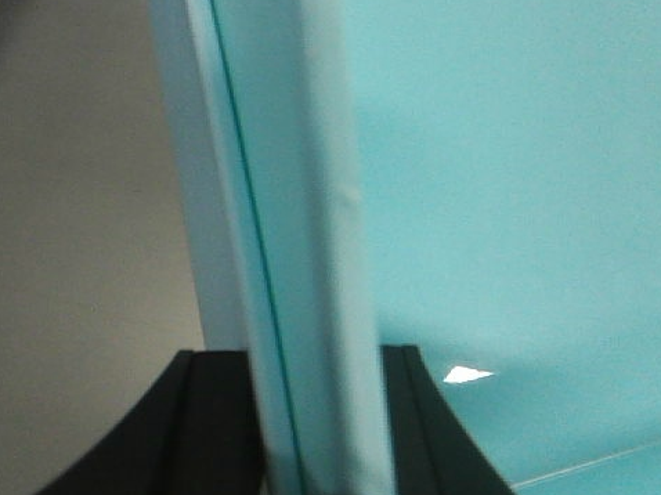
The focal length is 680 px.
Question: Report the depth value at the point at (x=364, y=15).
1: 5 centimetres
2: 3 centimetres
3: 16 centimetres
4: 9 centimetres
Answer: 3

Question: Give the depth of the point at (x=313, y=255) relative to the camera.
1: 14 centimetres
2: 7 centimetres
Answer: 2

Question: In this picture, how far from the camera is the bins at (x=523, y=143)?
1: 18 centimetres
2: 8 centimetres
3: 2 centimetres
4: 4 centimetres
Answer: 1

Question: dist the point at (x=259, y=367) to the bins at (x=523, y=143)?
1: 73 centimetres
2: 40 centimetres
3: 22 centimetres
4: 12 centimetres
Answer: 4

Question: Compute the depth of the point at (x=280, y=488) in camera coordinates.
1: 8 centimetres
2: 14 centimetres
Answer: 1

Question: For this image, determine the depth of the point at (x=403, y=177).
1: 2 centimetres
2: 4 centimetres
3: 8 centimetres
4: 17 centimetres
Answer: 4

Question: Range to the point at (x=250, y=47)?
1: 9 centimetres
2: 16 centimetres
3: 57 centimetres
4: 30 centimetres
Answer: 1

